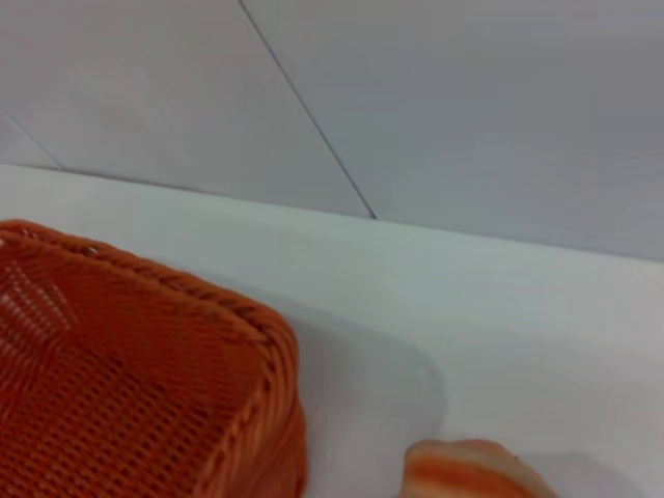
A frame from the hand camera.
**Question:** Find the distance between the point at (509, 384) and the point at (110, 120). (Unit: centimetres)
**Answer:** Around 35.6cm, point to point.

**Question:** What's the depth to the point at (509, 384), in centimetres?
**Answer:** Its depth is about 28.8cm.

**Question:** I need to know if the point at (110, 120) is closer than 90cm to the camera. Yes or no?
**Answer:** Yes.

